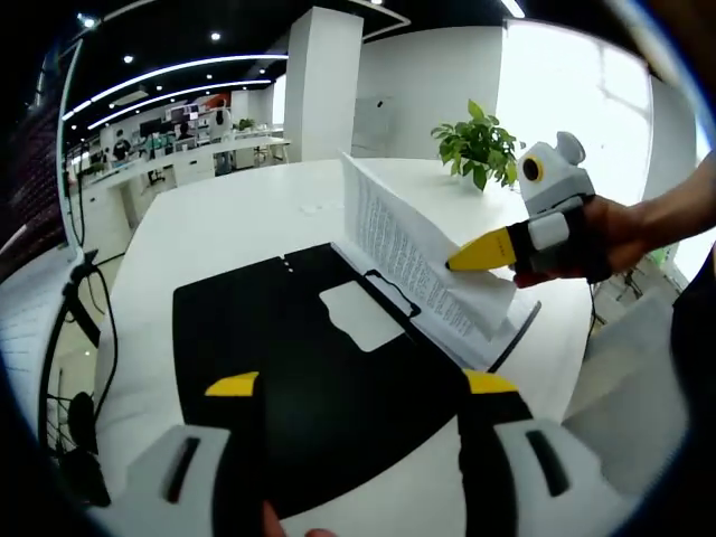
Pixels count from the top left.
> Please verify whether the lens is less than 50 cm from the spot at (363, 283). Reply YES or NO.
YES.
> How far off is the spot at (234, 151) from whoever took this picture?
I'd estimate 375.2 cm.
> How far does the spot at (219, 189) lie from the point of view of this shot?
Close to 65.5 cm.
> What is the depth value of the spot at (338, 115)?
I'd estimate 250.2 cm.
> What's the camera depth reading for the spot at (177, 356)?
18.9 cm.
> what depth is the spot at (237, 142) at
Looks like 213.5 cm.
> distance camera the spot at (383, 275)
32.8 cm from the camera.
